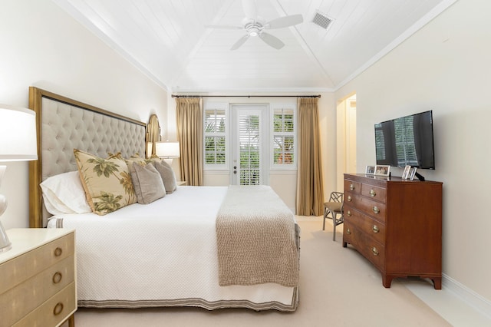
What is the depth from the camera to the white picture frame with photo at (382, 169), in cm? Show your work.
Edges: (374, 170), (390, 170)
Physical span parallel to the image plane: about 18.9 cm
Apparent span = 390 - 374 = 16 px
Focal length: about 230 px
Distance = focal length * physical span / apparent span = 230 * 18.9 / 16 = 271.7 cm
